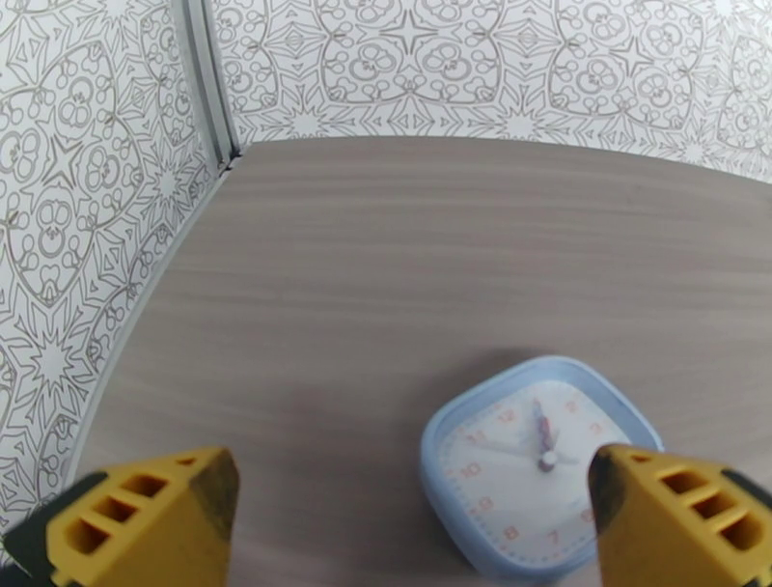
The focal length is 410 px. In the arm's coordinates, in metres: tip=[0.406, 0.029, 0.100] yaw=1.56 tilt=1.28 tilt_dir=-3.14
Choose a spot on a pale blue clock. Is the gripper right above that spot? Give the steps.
Pale blue clock: pixel (508, 451)
Spot straight below the gripper: (413, 534)
Offset right in the image ≈ 0.038 m
Offset up in the image ≈ 0.027 m
Image right, in the arm's axes = (cos(yaw), sin(yaw)) = (cos(1.56), sin(1.56)) = (0.011, 1.000)
Image up, in the arm's axes = (-sin(yaw), cos(yaw)) = (-1.000, 0.011)
Move = offset right * image right + offset up * image up = 0.038 * (0.011, 1.000) + 0.027 * (-1.000, 0.011) = (-0.027, 0.038) m
New position = tip + move = (0.406, 0.029) + (-0.027, 0.038) = (0.379, 0.067) m
Length of the move = sqrt((-0.027)^2 + 0.038^2) = 0.047 m
Lined up (within 0.02 m)? 0.047 >= 0.02, so no
